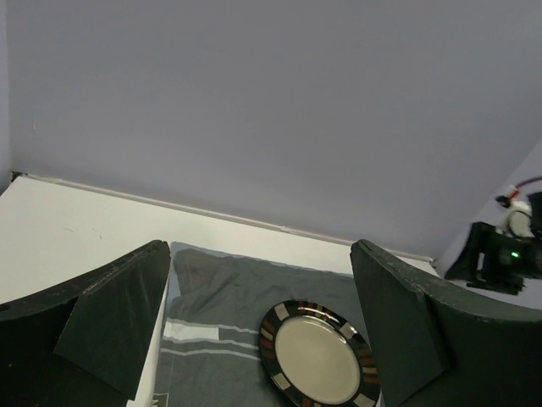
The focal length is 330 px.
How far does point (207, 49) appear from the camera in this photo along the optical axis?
60.7 cm

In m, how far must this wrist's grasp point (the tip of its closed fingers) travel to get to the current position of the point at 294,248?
0.68

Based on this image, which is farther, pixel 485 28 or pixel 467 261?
pixel 485 28

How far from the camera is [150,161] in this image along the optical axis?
716mm

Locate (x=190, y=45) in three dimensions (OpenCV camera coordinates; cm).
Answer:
(-15.0, -29.5, 59.7)

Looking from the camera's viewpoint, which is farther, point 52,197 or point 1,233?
point 52,197

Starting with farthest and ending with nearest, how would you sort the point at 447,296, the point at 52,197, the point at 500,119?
the point at 500,119 > the point at 52,197 > the point at 447,296

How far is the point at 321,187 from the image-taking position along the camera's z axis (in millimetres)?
832

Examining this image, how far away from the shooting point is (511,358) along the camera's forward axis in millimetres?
54

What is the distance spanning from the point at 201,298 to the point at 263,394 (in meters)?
0.18

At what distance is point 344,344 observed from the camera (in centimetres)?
60.8

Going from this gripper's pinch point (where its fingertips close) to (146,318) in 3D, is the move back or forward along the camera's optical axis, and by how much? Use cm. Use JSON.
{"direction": "back", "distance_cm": 2.6}

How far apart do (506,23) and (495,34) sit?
0.02m

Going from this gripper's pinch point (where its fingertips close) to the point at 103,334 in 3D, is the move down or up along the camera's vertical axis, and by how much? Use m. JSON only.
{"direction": "down", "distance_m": 0.020}

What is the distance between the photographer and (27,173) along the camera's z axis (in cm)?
68.5

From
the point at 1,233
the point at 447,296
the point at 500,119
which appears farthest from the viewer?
the point at 500,119

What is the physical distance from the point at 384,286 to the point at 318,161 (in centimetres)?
69.4

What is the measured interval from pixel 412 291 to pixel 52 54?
70.4 cm

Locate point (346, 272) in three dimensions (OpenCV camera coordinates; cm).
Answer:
(18.0, 15.8, 81.4)

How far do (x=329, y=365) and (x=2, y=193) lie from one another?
27.49 inches

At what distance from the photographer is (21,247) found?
52.6 centimetres

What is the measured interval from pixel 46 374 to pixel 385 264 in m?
0.10

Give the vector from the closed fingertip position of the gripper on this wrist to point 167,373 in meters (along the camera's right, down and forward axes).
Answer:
(-0.139, 0.208, 0.298)

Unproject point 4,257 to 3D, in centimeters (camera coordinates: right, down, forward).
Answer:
(-41.0, 7.5, 50.0)

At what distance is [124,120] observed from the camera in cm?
65.6

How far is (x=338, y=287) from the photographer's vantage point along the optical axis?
2.443 feet
